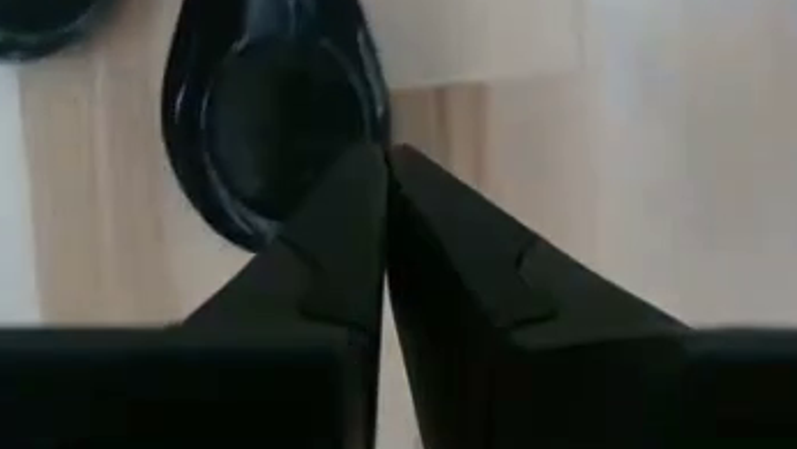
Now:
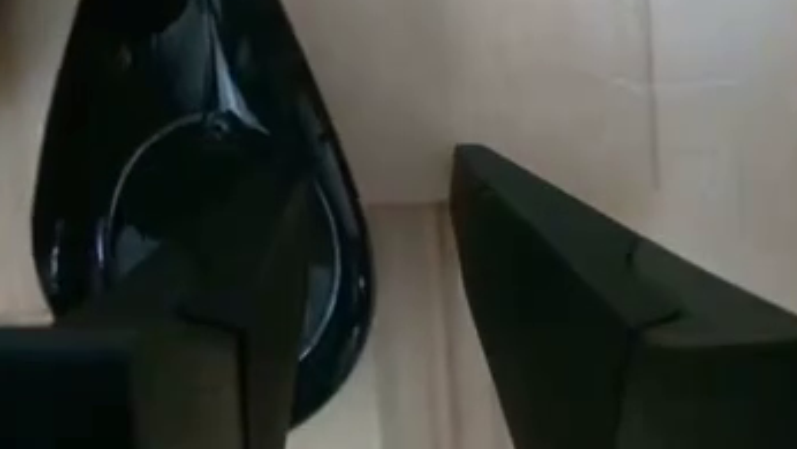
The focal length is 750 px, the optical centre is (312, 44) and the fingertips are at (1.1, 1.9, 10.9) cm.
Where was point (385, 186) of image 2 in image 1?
[402, 71]
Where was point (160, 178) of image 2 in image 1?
[249, 80]
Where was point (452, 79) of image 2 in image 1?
out of view
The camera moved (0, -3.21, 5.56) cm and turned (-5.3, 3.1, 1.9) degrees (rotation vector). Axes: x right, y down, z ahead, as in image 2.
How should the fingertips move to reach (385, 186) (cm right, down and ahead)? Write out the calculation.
Match in image 1: (402, 71)
Lens distortion: small
Without the rotation = (402, 71) rotated by (5.3, -3.1, -1.9) degrees = (361, -1)
Shift in y = -1 − 186 = -187 px
Pixels from centre = -1 − 44 = -45 px
Depth = (focal length × move down − pixels from centre × move ahead) ÷ shift = (750 × (-3.21) − (-45) × 5.56) ÷ (-187) = (-2407.5 − (-250.2)) ÷ (-187) = -2157.3 ÷ (-187) = 11.5 cm
Right of the camera = (x − centre x) × depth ÷ focal length = (385 − 312) × 11.5 ÷ 750 = 1.1 cm
Down from the camera = (y − centre y) × depth ÷ focal length = (186 − 44) × 11.5 ÷ 750 = 2.2 cm
Offset = (right, down, depth) − fingertips = (1.1, 2.2, 11.5) − (1.1, 1.9, 10.9) = (0.0, 0.3, 0.6) cm
Between the fingers? maybe
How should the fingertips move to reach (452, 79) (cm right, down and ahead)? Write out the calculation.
Match in image 1: out of view, so can't triangulate
Estimated depth ≈ 11.0 cm
Right of the camera = (x − centre x) × depth ÷ focal length = (452 − 312) × 11.0 ÷ 750 = 2.1 cm
Down from the camera = (y − centre y) × depth ÷ focal length = (79 − 44) × 11.0 ÷ 750 = 0.5 cm
Offset = (right, down, depth) − fingertips = (2.1, 0.5, 11.0) − (1.1, 1.9, 10.9) = (1.0, -1.4, 0.1) cm
Between the fingers? maybe
